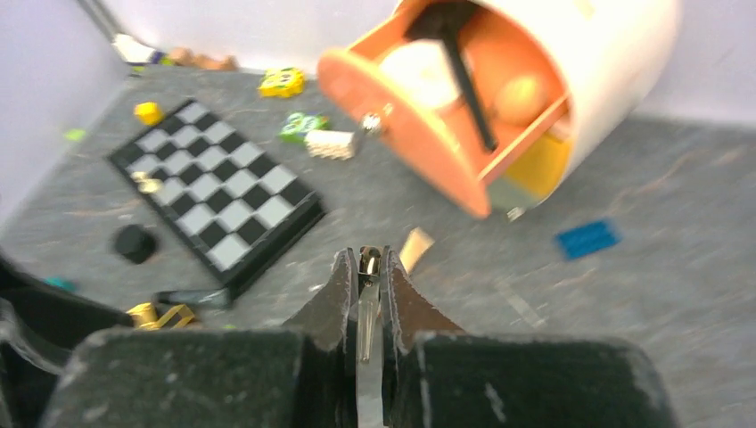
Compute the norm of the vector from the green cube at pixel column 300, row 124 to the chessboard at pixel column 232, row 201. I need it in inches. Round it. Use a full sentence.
Measured point to point, the green cube at pixel column 300, row 124 and the chessboard at pixel column 232, row 201 are 6 in apart.
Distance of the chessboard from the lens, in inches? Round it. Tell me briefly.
Measured from the camera, the chessboard is 19 in away.
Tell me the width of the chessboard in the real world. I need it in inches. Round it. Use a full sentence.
Side to side, the width of the chessboard is about 6 in.
